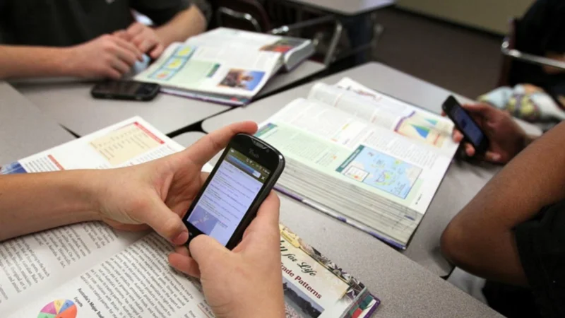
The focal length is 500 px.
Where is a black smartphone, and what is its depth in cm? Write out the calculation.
Location: (235, 190)
Edge pixels: (188, 242), (266, 143)
Size in the image = sqrt((266 - 188)^2 + (242 - 143)^2) = 126 px
Actual size: about 11.6 cm
Depth = focal length * actual size / size in the image = 500 * 11.6 / 126 = 46.0 cm
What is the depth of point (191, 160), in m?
0.484
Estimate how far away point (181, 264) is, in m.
0.432
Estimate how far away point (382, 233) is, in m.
0.527
